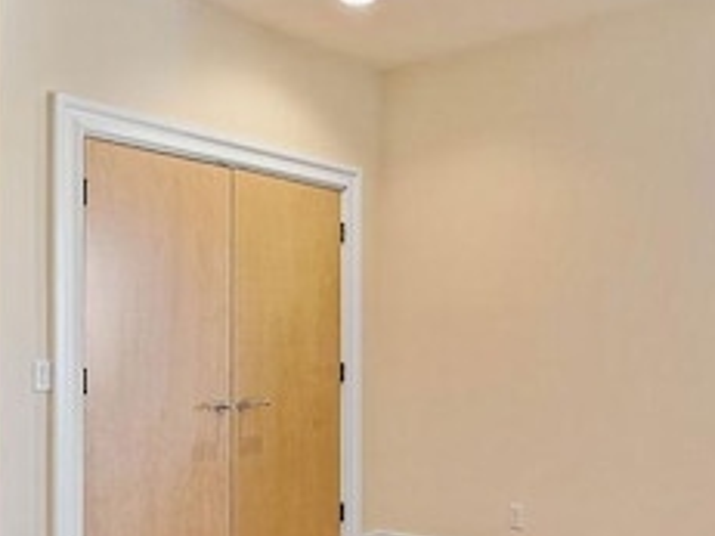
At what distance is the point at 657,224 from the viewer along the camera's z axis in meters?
4.00

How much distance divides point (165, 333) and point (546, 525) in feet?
6.51

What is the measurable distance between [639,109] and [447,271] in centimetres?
125

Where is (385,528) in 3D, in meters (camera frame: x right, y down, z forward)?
(0.16, 1.42, 4.86)

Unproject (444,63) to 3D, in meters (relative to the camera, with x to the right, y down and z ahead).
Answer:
(0.46, -1.03, 4.85)

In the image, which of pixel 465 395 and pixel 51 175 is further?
pixel 465 395

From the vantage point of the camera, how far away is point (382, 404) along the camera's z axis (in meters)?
4.91

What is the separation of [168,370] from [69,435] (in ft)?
1.83

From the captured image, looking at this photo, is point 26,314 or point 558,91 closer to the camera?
point 26,314

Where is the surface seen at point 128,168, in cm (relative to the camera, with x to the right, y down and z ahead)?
(-91, -38, 384)

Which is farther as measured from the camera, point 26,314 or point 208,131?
point 208,131

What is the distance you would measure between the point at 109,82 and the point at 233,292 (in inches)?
41.3

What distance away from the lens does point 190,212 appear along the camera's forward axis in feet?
13.3

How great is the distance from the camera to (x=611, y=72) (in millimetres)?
4190

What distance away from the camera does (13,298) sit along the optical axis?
342 cm

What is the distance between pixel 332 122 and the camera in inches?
188

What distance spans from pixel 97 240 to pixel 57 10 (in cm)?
86

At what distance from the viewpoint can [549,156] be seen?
4386 mm

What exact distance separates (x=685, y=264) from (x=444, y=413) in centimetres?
147

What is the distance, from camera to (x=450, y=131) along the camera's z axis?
188 inches

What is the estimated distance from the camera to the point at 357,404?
4815 mm
